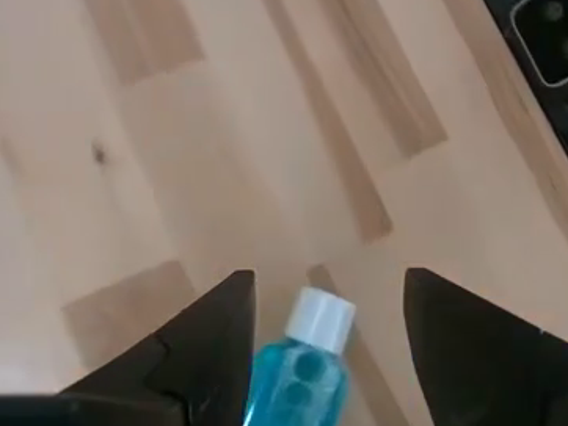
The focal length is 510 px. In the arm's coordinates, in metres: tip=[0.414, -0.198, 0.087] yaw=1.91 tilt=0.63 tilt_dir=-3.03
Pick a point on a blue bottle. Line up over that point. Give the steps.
Blue bottle: pixel (298, 390)
Where the gripper would land: (278, 307)
Gap right in the image ≈ 0.005 m
Gap up in the image ≈ -0.029 m
Image right, in the arm's axes = (cos(yaw), sin(yaw)) = (cos(1.91), sin(1.91)) = (-0.333, 0.943)
Image up, in the arm's axes = (-sin(yaw), cos(yaw)) = (-0.943, -0.333)
Move = gap right × image right + gap up × image up = 0.005 × (-0.333, 0.943) + (-0.029) × (-0.943, -0.333) = (0.026, 0.014) m
New position = tip + move = (0.414, -0.198) + (0.026, 0.014) = (0.440, -0.184) m
Distance to move = √(0.026² + 0.014²) = 0.030 m
Lined up before the move (within 0.02 m)? 0.030 ≥ 0.02, so no
